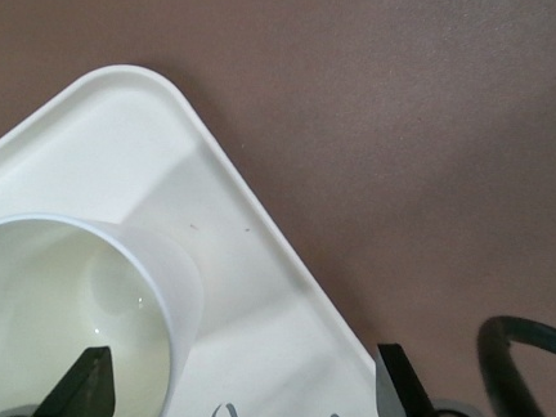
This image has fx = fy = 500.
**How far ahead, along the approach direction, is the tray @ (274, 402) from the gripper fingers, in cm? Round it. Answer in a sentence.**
The remaining forward travel before the fingers are even with the tray @ (274, 402) is 4 centimeters.

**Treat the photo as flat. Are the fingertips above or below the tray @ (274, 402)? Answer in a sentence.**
In the photo, the fingertips are above the tray @ (274, 402).

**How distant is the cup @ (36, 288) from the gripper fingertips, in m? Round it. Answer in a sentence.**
Right now, the cup @ (36, 288) is 0.08 meters from the gripper tips.

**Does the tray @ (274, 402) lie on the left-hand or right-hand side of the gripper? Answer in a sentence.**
For alignment with the tray @ (274, 402), the direction of travel is right.

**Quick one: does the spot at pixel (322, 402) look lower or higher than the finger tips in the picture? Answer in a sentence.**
In the picture, the spot at pixel (322, 402) appears lower than the finger tips.

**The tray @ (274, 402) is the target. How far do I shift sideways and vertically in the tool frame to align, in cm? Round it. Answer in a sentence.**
To center the tray @ (274, 402) on the tool axis, the gripper moves 1 centimeter to the right and 4 centimeters down.

